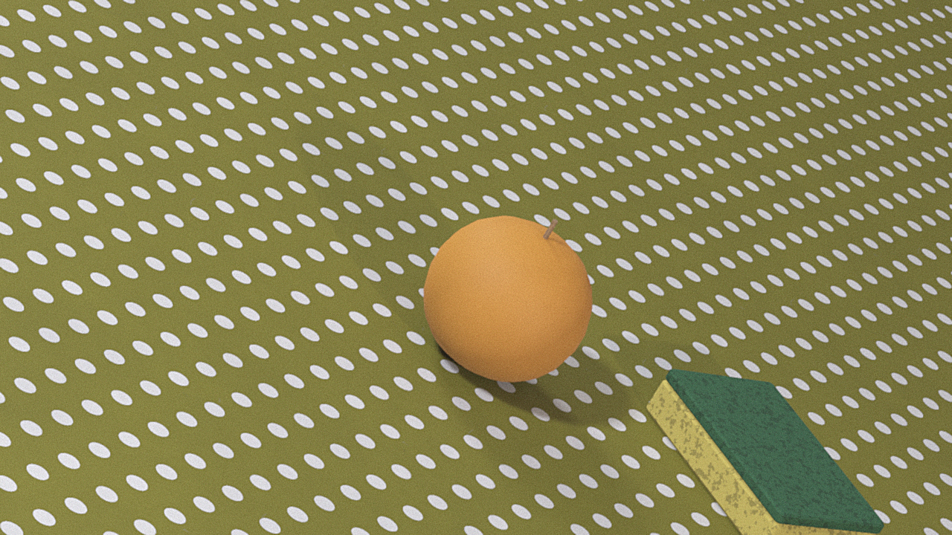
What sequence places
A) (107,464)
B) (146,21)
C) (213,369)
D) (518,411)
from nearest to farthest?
(107,464), (213,369), (518,411), (146,21)

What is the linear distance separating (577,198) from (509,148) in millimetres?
46

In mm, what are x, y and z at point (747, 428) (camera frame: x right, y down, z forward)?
(130, 77, 1815)

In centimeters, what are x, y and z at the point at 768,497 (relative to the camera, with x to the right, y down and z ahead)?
(13.6, 10.7, 176.5)

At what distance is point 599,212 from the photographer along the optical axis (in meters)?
2.006

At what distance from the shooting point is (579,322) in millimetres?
1756

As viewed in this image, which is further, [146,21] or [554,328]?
[146,21]

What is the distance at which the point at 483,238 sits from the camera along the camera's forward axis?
175.1 centimetres

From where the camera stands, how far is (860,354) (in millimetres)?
2022

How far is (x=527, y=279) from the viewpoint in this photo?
173.8cm

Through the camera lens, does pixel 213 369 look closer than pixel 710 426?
Yes

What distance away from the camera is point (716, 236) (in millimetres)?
2057

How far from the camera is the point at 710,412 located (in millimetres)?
1809

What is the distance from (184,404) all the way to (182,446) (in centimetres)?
3.4

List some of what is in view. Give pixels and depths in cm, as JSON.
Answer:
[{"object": "sponge", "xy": [758, 457], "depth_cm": 179.4}]

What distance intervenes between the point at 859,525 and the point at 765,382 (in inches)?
4.26

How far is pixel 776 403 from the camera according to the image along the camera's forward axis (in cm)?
185.4

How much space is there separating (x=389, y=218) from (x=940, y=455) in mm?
322
